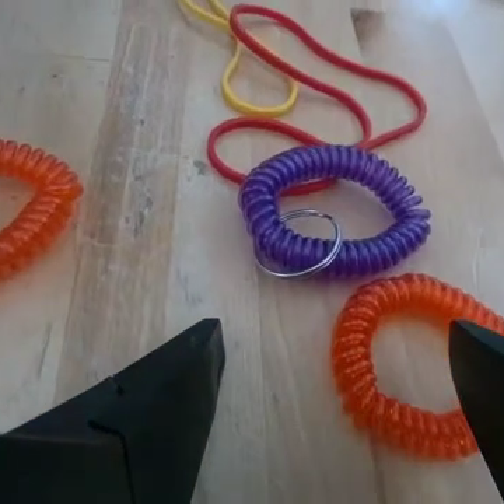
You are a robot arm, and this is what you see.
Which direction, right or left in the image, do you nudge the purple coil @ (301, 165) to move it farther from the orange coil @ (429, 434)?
left
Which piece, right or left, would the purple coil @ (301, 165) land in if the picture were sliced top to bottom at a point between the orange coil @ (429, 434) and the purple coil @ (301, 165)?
left
